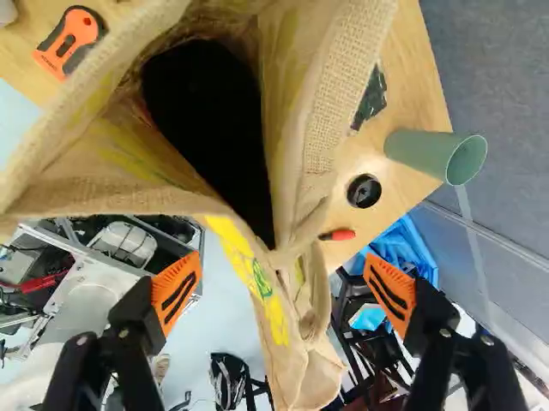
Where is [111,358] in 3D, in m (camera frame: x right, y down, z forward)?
(-0.084, 0.072, 0.100)

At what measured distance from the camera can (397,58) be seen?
401 mm

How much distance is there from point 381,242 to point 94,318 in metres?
1.362

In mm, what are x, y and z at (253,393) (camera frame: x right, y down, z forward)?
(-256, 1703, 1913)

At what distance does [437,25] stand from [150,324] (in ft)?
2.146

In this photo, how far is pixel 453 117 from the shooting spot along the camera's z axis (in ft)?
1.737

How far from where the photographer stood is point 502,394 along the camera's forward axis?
75 millimetres

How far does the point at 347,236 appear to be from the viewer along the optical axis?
544mm

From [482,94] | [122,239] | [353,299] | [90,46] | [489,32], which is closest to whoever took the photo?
[90,46]

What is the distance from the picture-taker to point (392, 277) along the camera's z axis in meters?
0.138

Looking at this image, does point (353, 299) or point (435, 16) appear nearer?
point (435, 16)

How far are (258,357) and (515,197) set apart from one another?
7.472 feet

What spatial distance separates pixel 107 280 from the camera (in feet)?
1.944

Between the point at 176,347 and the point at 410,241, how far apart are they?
6.428ft

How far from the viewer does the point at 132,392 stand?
0.262ft

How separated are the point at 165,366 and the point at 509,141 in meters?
2.330

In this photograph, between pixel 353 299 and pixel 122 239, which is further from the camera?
pixel 353 299

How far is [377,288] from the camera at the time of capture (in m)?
0.158

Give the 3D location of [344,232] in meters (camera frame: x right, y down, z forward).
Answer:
(0.167, 0.051, 0.541)

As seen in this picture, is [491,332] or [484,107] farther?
[491,332]

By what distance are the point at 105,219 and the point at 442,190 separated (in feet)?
4.212

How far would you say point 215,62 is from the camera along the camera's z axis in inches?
12.19

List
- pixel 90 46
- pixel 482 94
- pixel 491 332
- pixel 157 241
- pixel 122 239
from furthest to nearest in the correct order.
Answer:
pixel 491 332 > pixel 157 241 > pixel 122 239 > pixel 482 94 > pixel 90 46
